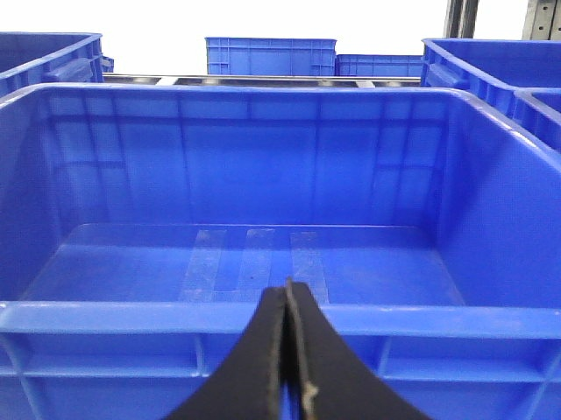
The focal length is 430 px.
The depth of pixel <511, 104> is 40.7 cm.
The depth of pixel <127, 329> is 15.0 cm.
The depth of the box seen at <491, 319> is 15.4 cm.
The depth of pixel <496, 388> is 17.8 cm.
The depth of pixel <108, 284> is 39.2 cm.
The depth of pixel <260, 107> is 41.7 cm.
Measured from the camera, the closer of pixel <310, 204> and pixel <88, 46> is pixel <310, 204>.
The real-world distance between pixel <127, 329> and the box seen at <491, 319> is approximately 12.8 cm.
